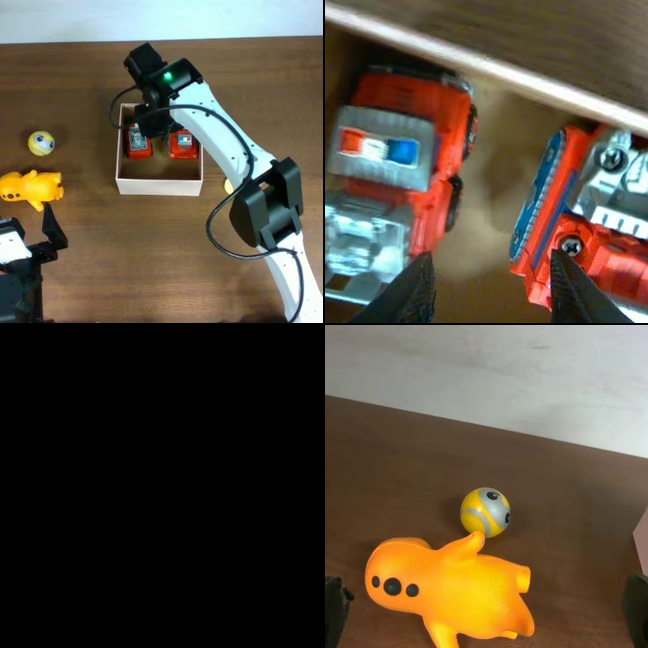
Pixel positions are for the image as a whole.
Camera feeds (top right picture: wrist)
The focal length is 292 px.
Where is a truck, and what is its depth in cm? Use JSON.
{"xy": [400, 153], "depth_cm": 11.0}
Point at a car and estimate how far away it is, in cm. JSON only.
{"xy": [602, 215], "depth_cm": 11.8}
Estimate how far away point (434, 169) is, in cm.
12.3
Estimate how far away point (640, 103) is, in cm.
17.0
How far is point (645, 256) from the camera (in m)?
0.120
